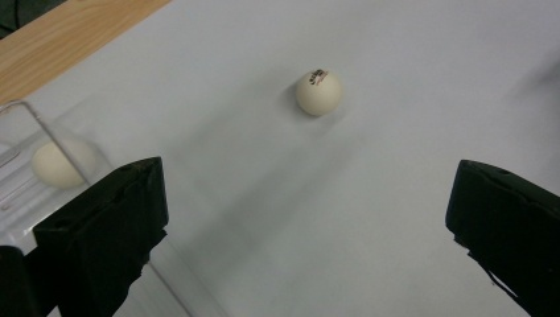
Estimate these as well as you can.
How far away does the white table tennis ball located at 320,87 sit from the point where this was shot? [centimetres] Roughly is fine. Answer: It's 24 cm away.
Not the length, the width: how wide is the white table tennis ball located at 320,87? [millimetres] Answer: Approximately 37 mm.
